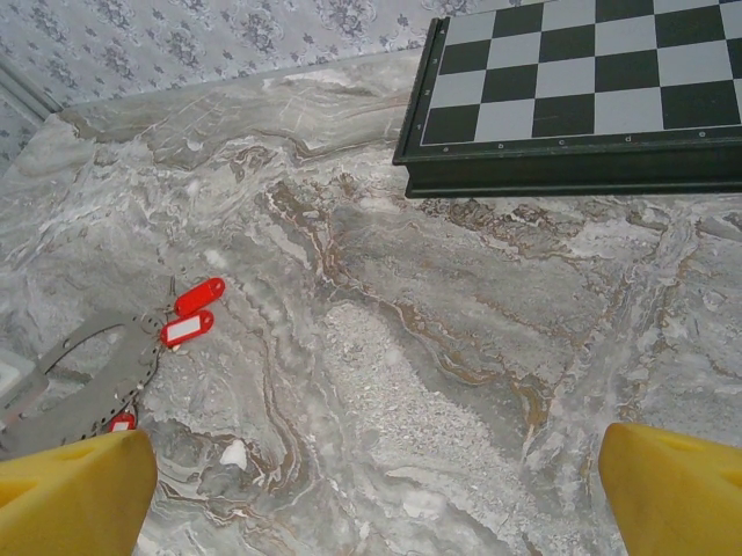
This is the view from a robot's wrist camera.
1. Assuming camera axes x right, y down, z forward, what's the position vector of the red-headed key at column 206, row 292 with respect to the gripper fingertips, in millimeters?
[-144, -23, 298]
